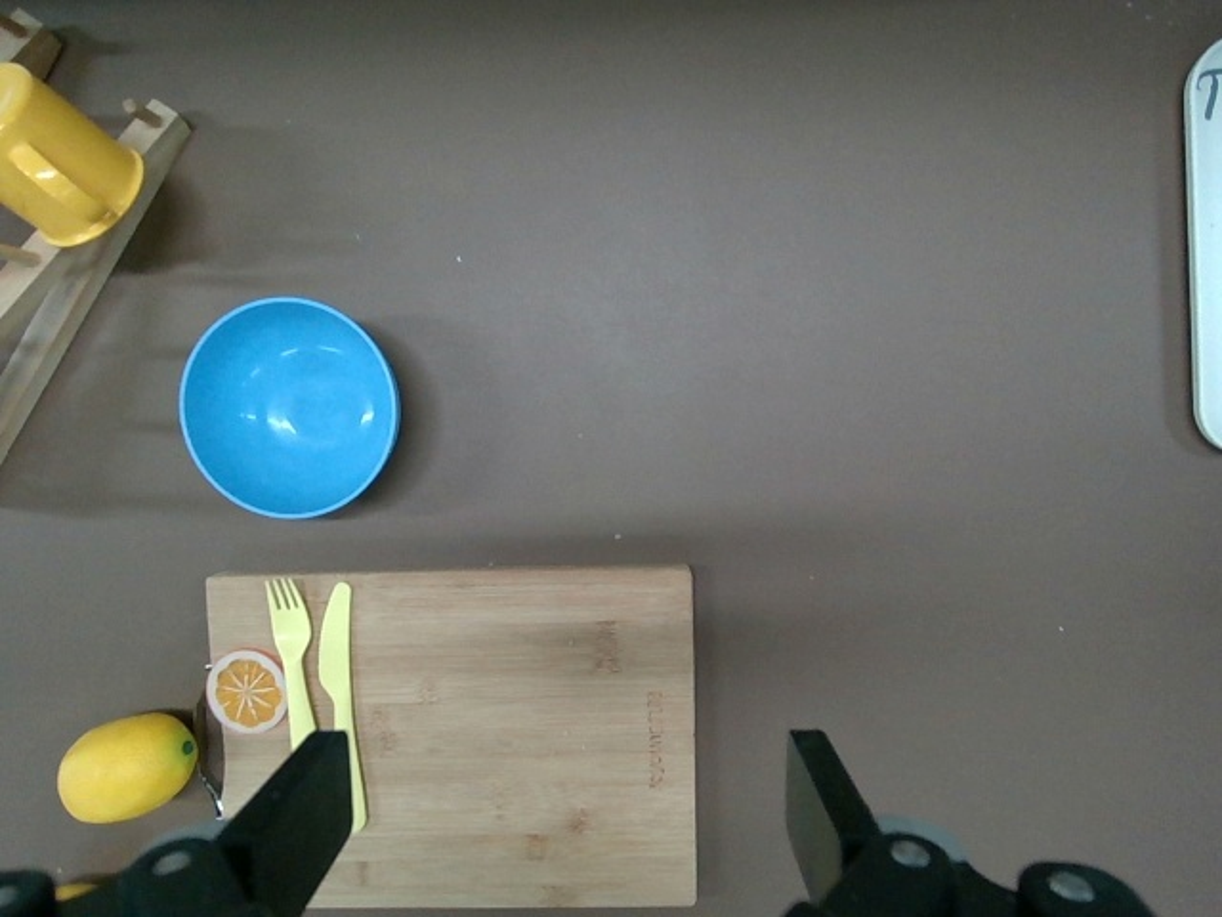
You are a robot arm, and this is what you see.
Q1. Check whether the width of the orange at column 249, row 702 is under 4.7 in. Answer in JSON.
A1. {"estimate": true}

